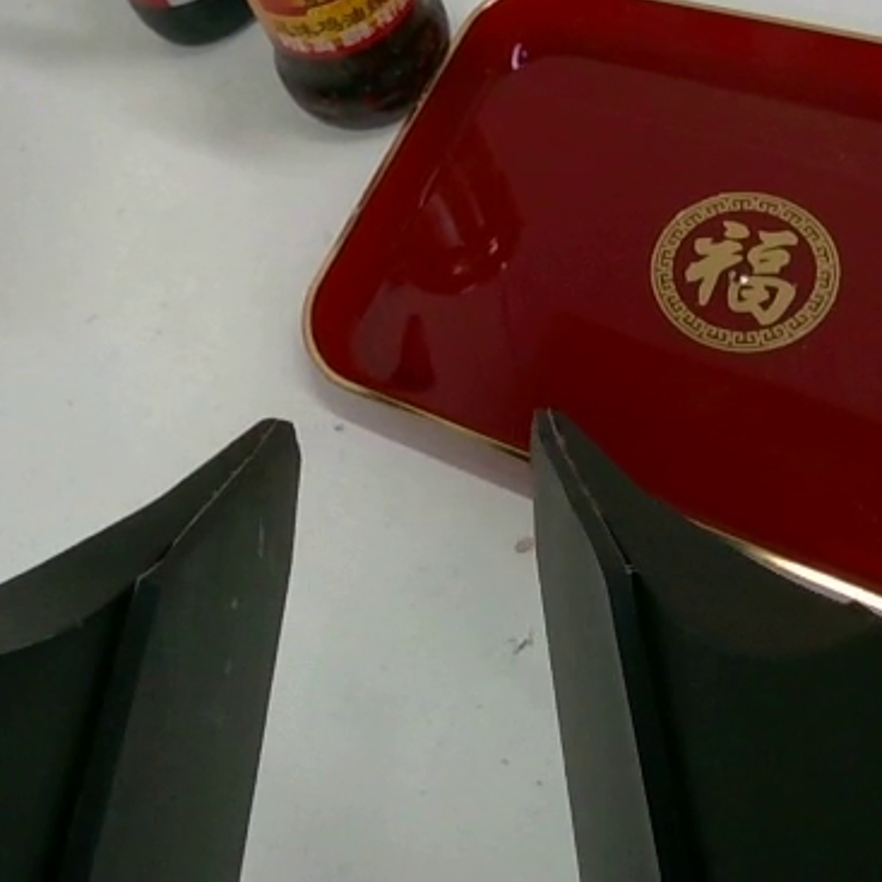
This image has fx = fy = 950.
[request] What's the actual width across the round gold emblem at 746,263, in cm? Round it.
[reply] 6 centimetres.
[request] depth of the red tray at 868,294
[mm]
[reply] 276 millimetres.
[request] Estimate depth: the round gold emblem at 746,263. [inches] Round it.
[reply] 11 inches.
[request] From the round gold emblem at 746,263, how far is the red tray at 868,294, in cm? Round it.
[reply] 4 centimetres.
